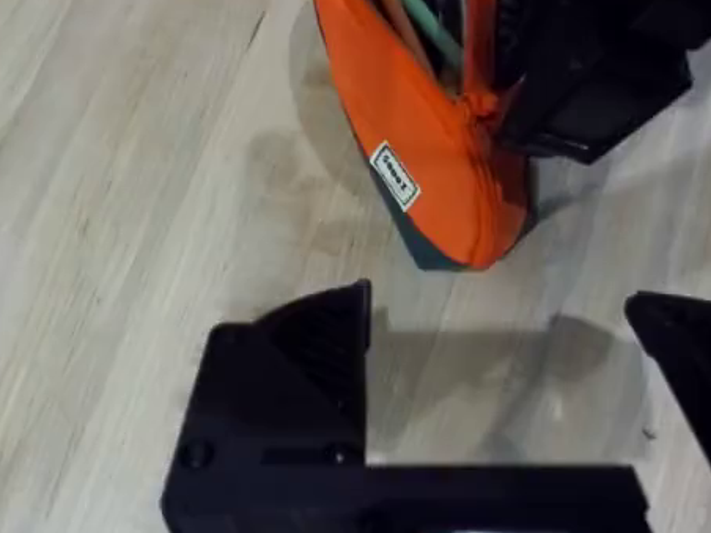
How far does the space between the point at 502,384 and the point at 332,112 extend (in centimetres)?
20.4

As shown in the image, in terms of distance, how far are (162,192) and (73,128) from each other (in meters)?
0.083

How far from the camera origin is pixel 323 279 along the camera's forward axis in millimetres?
357

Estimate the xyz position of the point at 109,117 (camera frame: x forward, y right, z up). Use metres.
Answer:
(0.396, -0.168, 0.102)

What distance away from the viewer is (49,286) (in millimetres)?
374

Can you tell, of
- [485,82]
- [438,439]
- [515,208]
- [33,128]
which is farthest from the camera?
[33,128]

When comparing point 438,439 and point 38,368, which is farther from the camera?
point 38,368

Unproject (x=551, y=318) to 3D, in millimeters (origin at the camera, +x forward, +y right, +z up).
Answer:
(337, 116, -31)

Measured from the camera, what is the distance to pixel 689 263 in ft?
1.099

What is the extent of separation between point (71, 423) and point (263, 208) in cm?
17.6

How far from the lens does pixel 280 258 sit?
36.2 centimetres

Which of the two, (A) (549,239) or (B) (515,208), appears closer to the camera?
(B) (515,208)

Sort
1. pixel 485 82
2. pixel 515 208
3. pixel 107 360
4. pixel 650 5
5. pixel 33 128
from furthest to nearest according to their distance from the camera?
pixel 33 128, pixel 107 360, pixel 515 208, pixel 485 82, pixel 650 5

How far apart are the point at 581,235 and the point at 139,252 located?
27.8cm

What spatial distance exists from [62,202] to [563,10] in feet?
1.096

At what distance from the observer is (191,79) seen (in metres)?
0.396

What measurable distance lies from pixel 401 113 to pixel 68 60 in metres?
0.261

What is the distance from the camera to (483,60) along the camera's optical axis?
27.0 centimetres

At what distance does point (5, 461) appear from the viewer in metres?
0.354

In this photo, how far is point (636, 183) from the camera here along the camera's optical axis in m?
0.348

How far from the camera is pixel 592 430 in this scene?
32.1 cm

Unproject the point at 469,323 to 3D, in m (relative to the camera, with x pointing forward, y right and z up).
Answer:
(0.341, 0.069, -0.034)

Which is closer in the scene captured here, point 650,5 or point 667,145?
point 650,5
